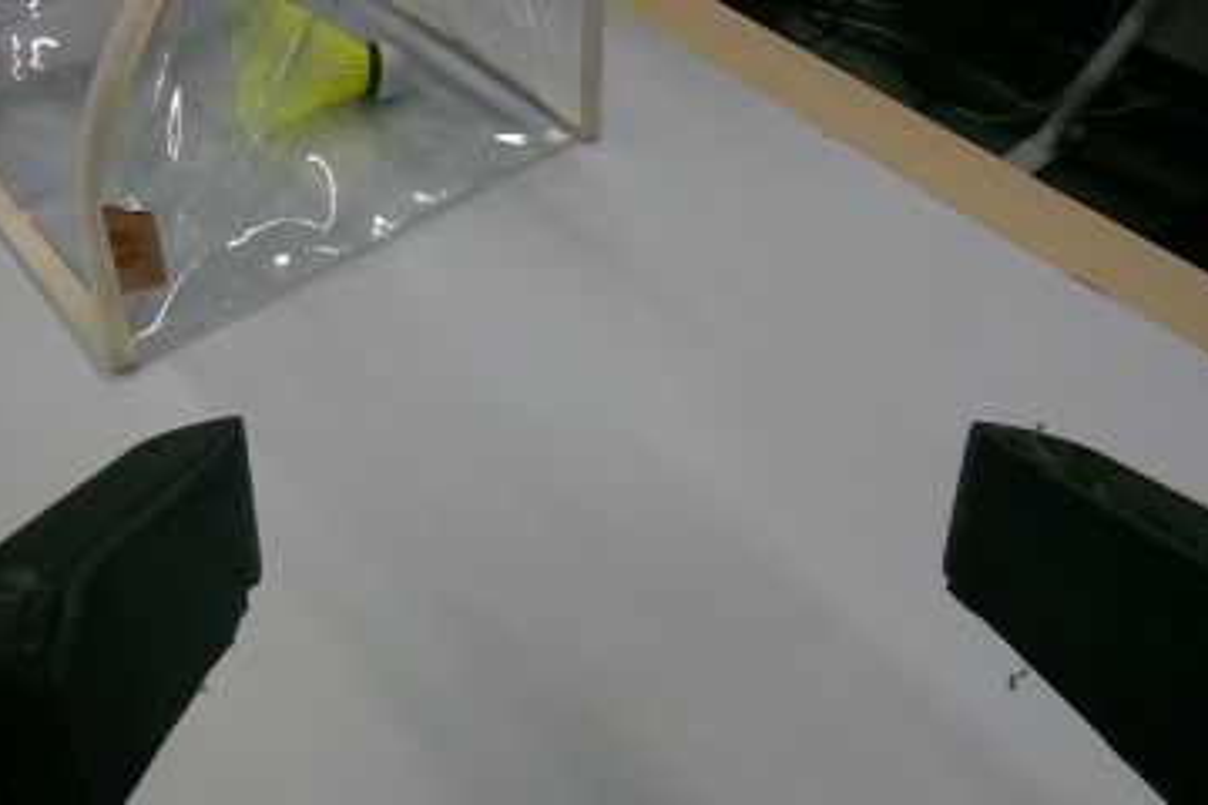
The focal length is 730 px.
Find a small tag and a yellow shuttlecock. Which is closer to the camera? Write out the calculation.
Small tag: pixel (139, 253), depth ~ 26.6 cm
Yellow shuttlecock: pixel (310, 68), depth ~ 35.1 cm
Compare the depths: 26.6 < 35.1
Closer to the camera: small tag
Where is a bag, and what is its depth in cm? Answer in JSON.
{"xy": [192, 142], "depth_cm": 35.0}
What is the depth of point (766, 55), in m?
0.469
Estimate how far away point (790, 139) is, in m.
0.382
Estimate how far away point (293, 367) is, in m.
0.280
